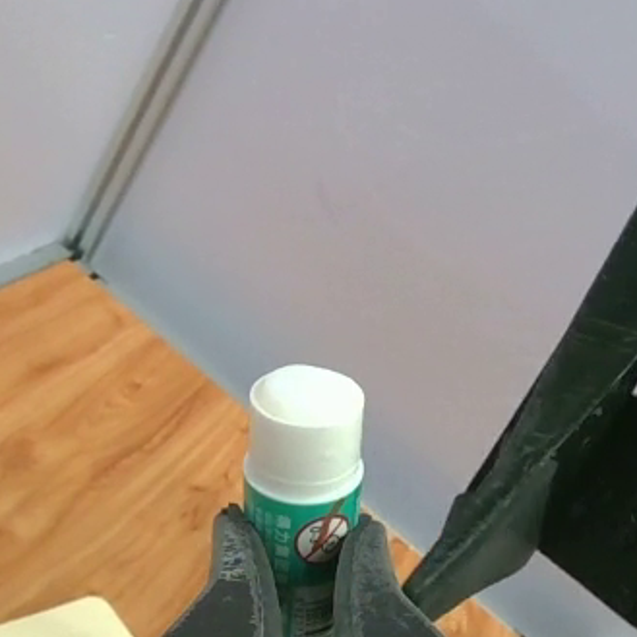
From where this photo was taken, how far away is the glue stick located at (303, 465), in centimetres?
12.1 centimetres or so.

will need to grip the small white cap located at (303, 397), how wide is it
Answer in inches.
Somewhere near 0.6 inches.

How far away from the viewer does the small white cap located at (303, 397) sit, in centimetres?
The depth is 12.4 centimetres.

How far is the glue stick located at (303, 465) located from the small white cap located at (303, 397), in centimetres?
That's roughly 1.0 centimetres.

